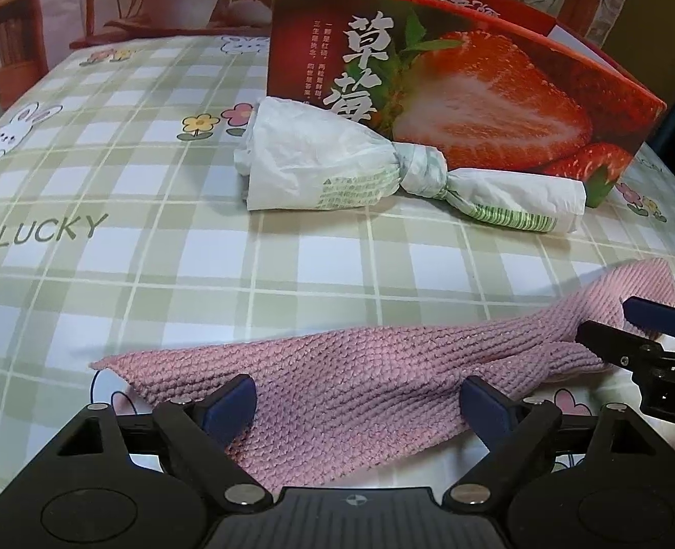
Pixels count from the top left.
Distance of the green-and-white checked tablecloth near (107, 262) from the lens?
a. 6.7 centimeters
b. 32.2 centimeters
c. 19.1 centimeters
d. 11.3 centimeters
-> c
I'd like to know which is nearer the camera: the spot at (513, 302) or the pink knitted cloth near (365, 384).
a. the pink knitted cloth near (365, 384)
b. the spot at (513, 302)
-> a
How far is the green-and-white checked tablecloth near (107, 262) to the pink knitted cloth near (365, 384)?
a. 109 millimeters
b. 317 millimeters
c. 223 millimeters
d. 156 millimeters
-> d
